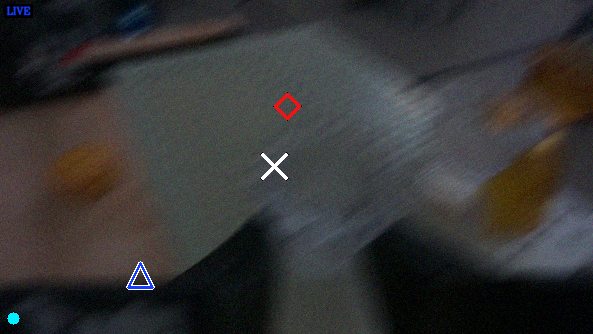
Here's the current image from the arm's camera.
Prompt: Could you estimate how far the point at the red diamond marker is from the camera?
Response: ~24.6 cm.

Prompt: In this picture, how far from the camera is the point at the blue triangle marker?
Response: ~29.5 cm.

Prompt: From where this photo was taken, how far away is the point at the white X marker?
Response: ~9.4 cm.

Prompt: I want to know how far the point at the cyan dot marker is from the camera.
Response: ~3.4 cm.

